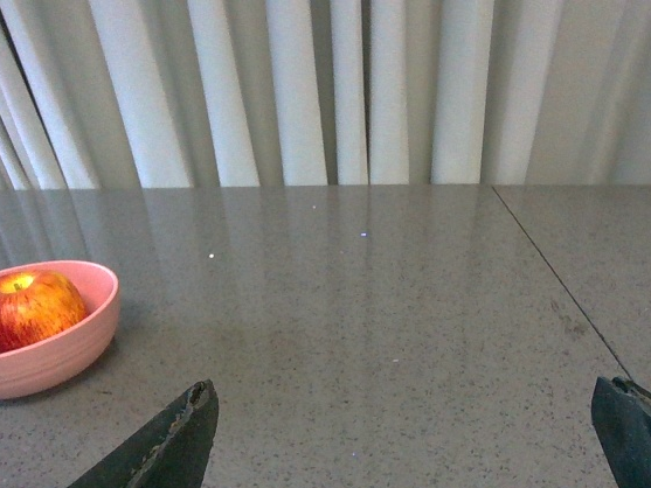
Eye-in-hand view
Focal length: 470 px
- the bowl seen at (49, 351) separation from fingertips (centimetres): 29.0
